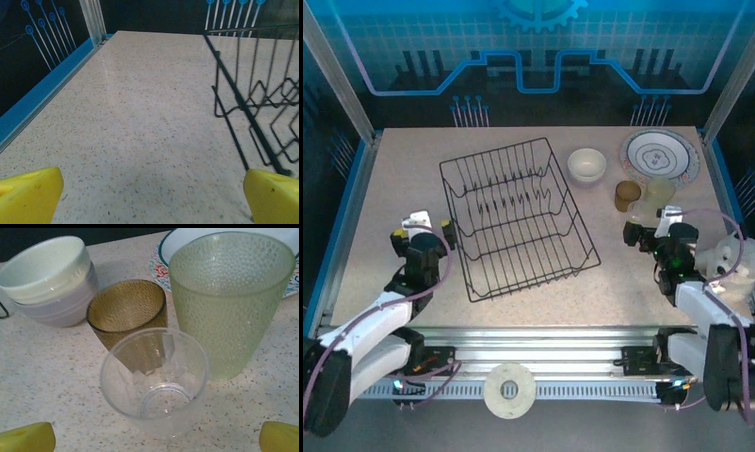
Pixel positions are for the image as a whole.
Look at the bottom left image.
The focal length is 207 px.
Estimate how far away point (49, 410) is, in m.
0.224
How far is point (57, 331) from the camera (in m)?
0.304
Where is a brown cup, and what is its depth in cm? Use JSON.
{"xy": [127, 315], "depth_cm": 22.0}
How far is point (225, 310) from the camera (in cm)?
12.3
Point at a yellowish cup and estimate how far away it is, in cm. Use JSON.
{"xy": [231, 301], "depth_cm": 11.7}
